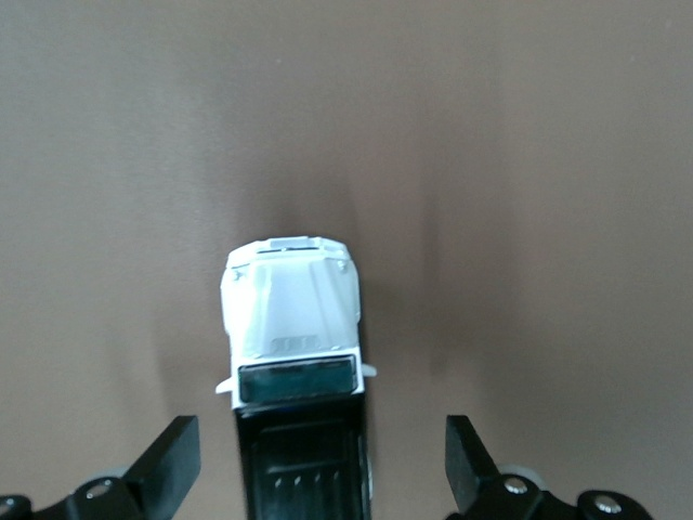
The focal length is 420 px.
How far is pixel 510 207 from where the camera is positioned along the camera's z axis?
0.627 feet

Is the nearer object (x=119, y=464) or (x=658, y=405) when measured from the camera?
(x=119, y=464)

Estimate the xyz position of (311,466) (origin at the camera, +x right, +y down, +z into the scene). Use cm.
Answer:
(-1.3, 6.7, 13.8)

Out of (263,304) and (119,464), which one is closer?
(263,304)

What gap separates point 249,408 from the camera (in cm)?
13.5

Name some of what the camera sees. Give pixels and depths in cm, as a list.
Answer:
- white jeep toy [298,379]: 14.1 cm

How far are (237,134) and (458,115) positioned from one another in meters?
0.10

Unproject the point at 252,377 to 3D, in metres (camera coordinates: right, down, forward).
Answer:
(-0.032, 0.038, 0.140)

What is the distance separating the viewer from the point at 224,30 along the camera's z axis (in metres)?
0.17

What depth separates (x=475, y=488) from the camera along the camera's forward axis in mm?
114

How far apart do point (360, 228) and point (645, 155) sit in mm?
141

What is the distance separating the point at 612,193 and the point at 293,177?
0.15m

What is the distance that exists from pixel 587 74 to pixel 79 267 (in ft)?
0.77

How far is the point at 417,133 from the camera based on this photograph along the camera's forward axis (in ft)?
0.60

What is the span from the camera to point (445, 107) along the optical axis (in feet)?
0.60

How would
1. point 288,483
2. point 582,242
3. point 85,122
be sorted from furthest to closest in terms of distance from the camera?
point 582,242 → point 85,122 → point 288,483

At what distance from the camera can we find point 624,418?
0.21 m

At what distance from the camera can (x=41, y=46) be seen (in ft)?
0.52
